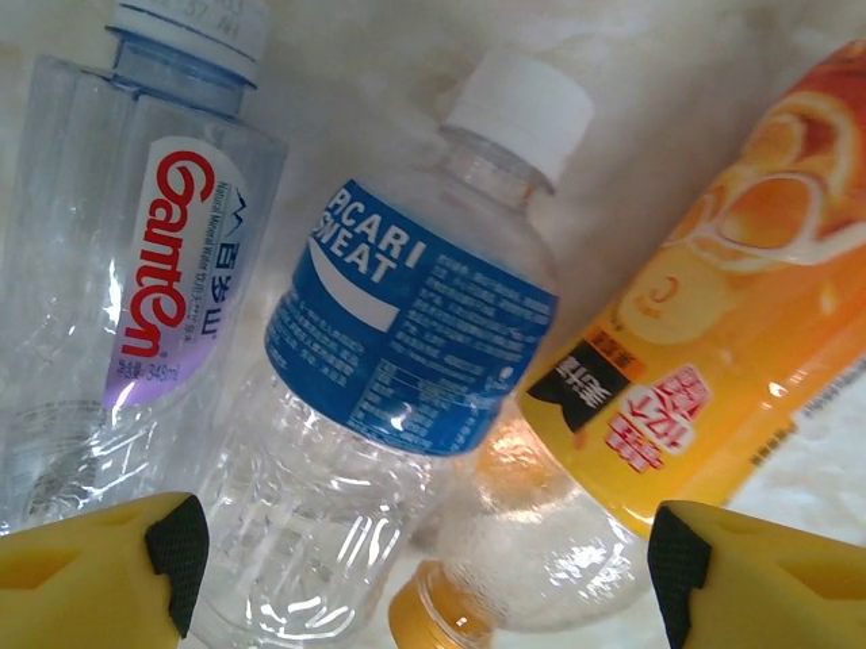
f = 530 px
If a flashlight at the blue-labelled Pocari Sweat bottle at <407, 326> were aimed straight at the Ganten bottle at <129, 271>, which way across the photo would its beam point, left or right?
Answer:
Left.
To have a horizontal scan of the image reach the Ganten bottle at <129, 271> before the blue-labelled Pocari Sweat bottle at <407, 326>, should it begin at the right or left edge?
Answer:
Left.
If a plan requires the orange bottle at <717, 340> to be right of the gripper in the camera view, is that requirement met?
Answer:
Yes.
